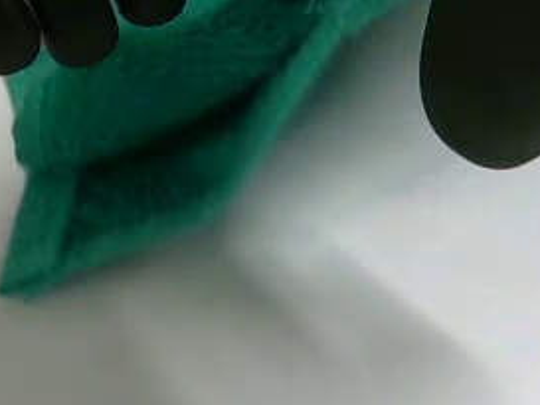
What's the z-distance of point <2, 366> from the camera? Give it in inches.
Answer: Roughly 9.2 inches.
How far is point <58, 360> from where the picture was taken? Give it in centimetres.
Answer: Roughly 23.5 centimetres.
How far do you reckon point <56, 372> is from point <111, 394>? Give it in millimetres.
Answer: Roughly 19 millimetres.
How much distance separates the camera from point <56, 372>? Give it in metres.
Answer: Roughly 0.232 metres.
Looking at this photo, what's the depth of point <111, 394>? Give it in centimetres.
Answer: Roughly 22.7 centimetres.
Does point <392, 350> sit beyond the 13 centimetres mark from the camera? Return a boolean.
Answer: True
